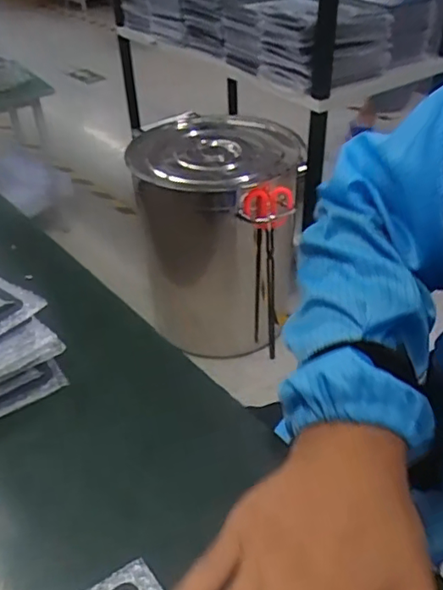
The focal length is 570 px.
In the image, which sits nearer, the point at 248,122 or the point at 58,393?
the point at 58,393

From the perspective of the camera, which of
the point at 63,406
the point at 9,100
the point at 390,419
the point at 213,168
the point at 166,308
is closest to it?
the point at 390,419

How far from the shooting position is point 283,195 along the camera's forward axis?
51.17 inches

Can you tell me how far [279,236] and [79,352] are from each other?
1098 millimetres

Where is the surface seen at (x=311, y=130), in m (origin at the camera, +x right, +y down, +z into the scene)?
(0.229, -0.419, 1.468)

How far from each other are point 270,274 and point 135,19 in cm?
122.1

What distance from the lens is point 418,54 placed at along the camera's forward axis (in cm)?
160.7

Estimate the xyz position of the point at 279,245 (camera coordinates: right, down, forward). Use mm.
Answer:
(157, -133, 1533)

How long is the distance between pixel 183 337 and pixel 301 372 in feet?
3.951

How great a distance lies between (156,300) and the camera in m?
1.483

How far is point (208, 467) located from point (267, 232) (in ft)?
3.175

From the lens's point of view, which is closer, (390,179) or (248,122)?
(390,179)

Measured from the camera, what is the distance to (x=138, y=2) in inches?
81.58

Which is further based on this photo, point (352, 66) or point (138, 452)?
point (352, 66)

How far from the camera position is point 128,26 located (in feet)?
6.648

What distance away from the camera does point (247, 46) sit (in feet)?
5.259

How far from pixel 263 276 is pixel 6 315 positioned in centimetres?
104.5

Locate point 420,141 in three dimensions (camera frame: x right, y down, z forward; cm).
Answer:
(12.7, -9.7, 36.6)

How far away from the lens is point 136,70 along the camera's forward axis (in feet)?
7.415

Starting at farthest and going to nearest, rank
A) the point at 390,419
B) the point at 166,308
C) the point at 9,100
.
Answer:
the point at 9,100 → the point at 166,308 → the point at 390,419

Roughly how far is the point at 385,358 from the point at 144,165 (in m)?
1.148

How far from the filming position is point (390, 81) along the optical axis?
1588 millimetres

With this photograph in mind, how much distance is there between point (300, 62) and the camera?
143.3 cm
